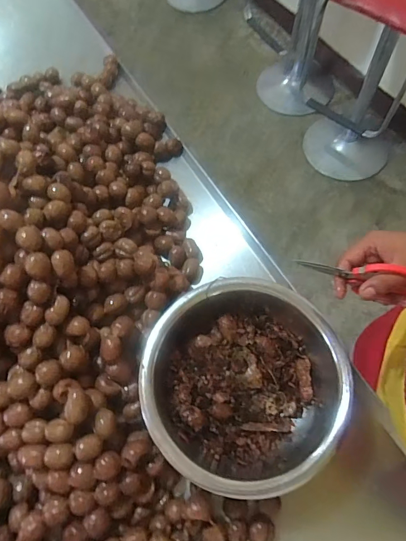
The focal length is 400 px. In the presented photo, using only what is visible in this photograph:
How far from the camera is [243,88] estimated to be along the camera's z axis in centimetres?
199.2

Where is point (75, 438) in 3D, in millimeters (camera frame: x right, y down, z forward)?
(-175, 228, 547)

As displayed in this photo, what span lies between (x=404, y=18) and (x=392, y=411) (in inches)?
46.00

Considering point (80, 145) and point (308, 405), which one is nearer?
point (308, 405)

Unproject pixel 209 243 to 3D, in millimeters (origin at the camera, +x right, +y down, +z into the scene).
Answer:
(24, -100, 1436)

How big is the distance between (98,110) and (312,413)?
0.724 m

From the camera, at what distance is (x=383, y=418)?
25.38 inches

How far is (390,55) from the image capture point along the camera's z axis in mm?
1423

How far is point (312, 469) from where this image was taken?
0.517 m

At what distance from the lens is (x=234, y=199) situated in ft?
5.552

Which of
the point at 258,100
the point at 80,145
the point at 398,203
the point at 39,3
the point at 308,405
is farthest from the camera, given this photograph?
the point at 258,100

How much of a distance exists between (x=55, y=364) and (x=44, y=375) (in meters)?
0.020

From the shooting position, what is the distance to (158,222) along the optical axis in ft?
2.383

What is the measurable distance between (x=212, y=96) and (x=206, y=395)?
1.721 metres

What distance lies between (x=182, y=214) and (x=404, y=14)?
102.0 cm

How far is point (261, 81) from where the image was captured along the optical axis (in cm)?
198.9

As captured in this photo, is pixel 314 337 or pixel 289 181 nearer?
pixel 314 337

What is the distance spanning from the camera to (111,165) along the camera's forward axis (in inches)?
29.28

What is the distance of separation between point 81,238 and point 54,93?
16.24 inches

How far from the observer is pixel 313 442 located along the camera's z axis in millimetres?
604

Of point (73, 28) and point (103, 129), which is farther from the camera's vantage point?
point (73, 28)

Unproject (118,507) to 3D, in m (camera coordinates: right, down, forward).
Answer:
(-0.116, 0.321, 0.552)

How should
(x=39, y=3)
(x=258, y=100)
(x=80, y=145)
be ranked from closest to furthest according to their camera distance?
(x=80, y=145), (x=39, y=3), (x=258, y=100)
